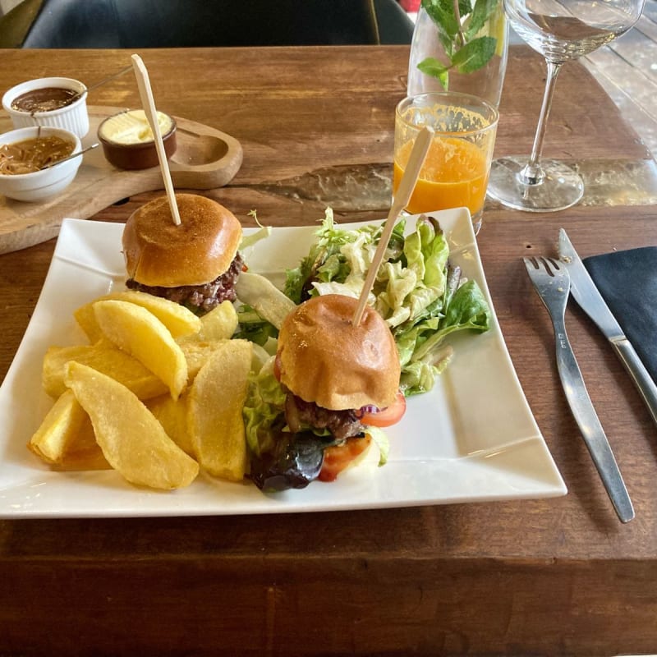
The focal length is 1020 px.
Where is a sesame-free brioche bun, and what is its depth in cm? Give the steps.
Pixel: (338, 355)
Endpoints: (283, 322), (397, 390)
Apparent size = √((397 − 283)² + (390 − 322)²) = 133 px
Physical size ≈ 6.8 cm
Depth = focal length × physical size ÷ apparent size = 1020 × 6.8 ÷ 133 = 52.2 cm
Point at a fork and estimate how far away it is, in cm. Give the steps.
Pixel: (575, 385)
Endpoints: (540, 257), (622, 521)
Apparent size = √((622 − 540)² + (521 − 257)²) = 276 px
Physical size ≈ 16.2 cm
Depth = focal length × physical size ÷ apparent size = 1020 × 16.2 ÷ 276 = 59.9 cm
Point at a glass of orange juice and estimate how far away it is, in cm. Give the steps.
Pixel: (447, 150)
Endpoints: (442, 93), (475, 231)
Apparent size = √((475 − 442)² + (231 − 93)²) = 142 px
Physical size ≈ 10.0 cm
Depth = focal length × physical size ÷ apparent size = 1020 × 10.0 ÷ 142 = 71.8 cm
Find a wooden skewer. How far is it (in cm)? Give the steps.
Pixel: (394, 213)
Endpoints: (353, 324), (429, 126)
Apparent size = √((429 − 353)² + (324 − 126)²) = 212 px
Physical size ≈ 10.2 cm
Depth = focal length × physical size ÷ apparent size = 1020 × 10.2 ÷ 212 = 49.1 cm
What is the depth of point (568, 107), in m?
0.912
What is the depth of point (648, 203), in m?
0.767
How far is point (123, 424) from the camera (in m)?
0.530
